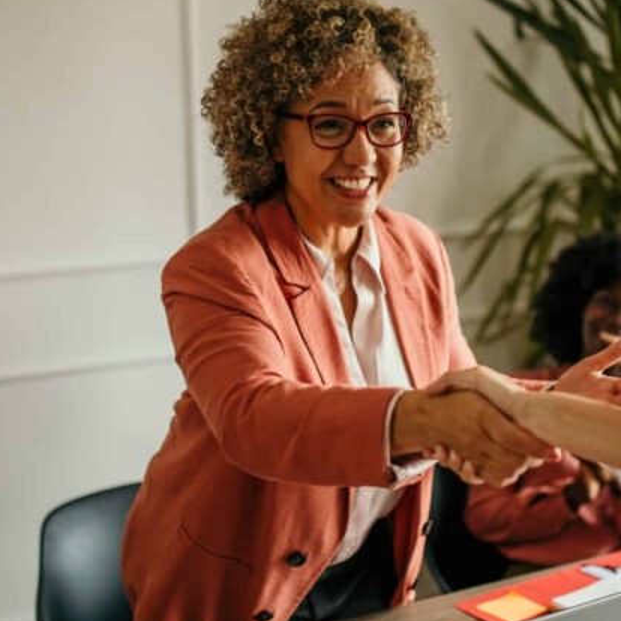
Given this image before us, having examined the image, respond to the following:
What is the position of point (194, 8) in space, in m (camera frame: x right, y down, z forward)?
(-0.30, -0.77, 3.04)

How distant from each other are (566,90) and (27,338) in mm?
1860

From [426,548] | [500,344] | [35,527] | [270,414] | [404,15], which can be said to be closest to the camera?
[270,414]

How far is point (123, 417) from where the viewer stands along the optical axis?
3142mm

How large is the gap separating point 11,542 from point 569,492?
141 cm

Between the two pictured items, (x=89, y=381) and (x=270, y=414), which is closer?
(x=270, y=414)

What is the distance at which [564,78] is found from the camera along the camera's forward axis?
3.73 metres

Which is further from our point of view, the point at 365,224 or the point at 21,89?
the point at 21,89

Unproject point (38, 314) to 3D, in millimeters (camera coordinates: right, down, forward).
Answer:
(-673, 9, 2984)

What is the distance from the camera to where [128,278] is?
310cm

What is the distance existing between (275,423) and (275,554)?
0.98 feet

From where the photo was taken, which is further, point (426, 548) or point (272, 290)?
point (426, 548)

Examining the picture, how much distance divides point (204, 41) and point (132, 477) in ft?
3.79

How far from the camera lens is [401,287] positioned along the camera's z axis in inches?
77.1

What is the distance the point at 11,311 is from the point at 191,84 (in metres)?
0.73

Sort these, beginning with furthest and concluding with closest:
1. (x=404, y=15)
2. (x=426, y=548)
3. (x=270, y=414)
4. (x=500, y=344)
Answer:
(x=500, y=344) > (x=426, y=548) > (x=404, y=15) > (x=270, y=414)

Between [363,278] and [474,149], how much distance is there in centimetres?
176

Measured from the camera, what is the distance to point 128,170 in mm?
3052

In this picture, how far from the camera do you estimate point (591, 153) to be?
3.40 meters

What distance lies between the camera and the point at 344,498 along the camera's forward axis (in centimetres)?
177

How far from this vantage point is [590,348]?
2680 mm

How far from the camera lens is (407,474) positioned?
154 cm

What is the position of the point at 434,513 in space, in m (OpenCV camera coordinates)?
(0.25, 0.42, 2.44)
